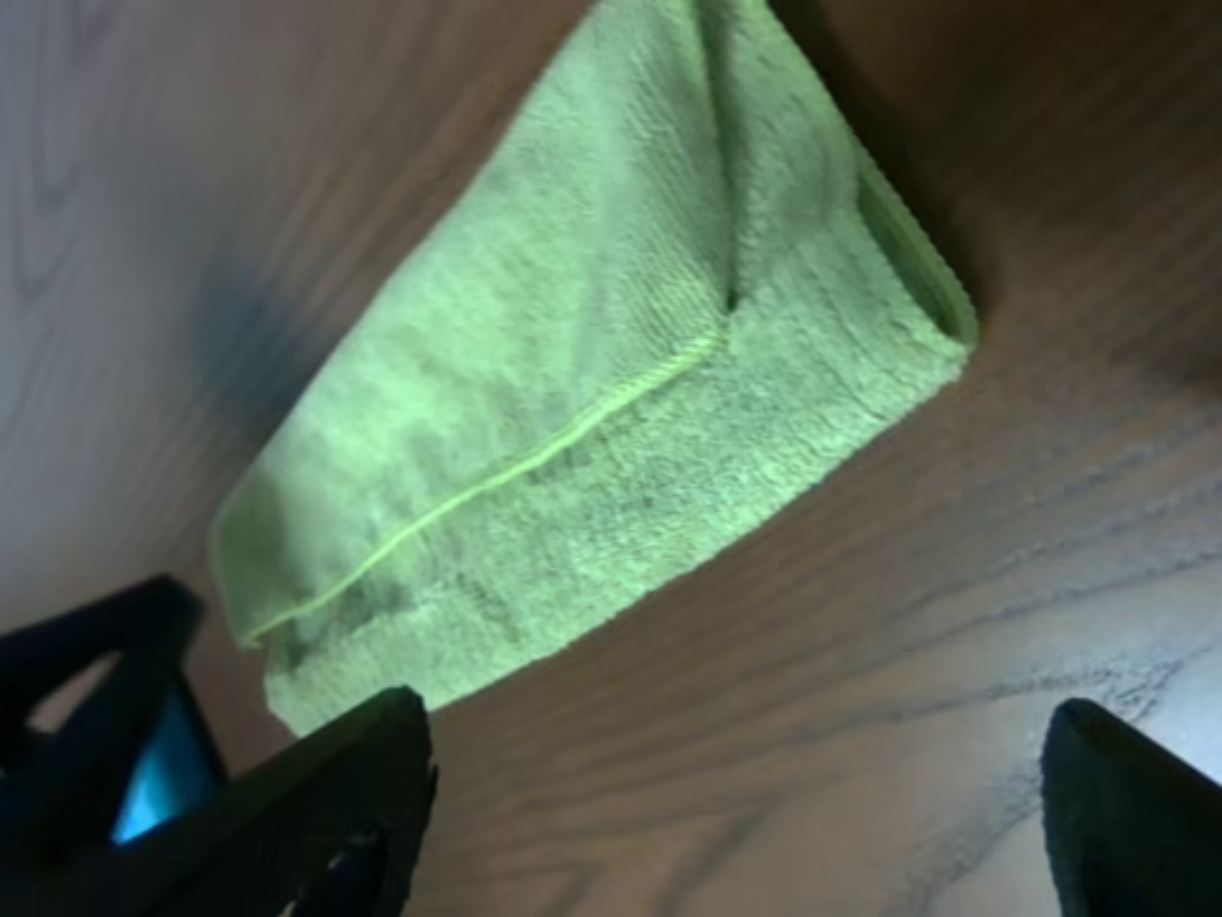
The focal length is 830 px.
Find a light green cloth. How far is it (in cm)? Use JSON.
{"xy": [673, 314], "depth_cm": 17.4}
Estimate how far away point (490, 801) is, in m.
0.289
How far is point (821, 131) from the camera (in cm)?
15.6
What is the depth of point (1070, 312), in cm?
14.6
